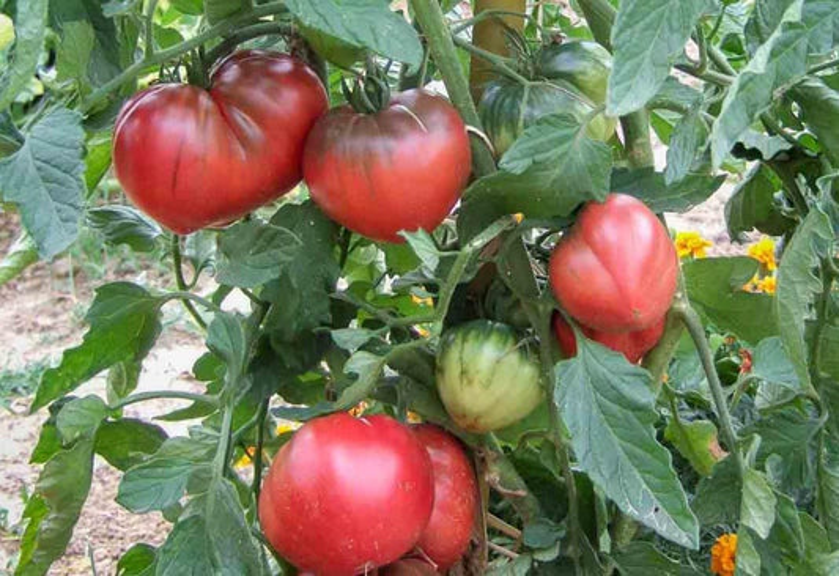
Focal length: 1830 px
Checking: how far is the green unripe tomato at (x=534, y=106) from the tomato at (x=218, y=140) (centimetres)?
15.1 centimeters
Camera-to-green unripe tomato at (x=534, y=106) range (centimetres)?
87.2 centimeters
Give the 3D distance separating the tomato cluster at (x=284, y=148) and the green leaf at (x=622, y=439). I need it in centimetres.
20.9 centimeters
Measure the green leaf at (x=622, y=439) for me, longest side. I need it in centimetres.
10.5 centimeters
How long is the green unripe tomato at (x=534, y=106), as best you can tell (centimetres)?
6.5 centimeters
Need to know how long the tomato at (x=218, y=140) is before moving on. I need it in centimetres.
10.4 centimeters
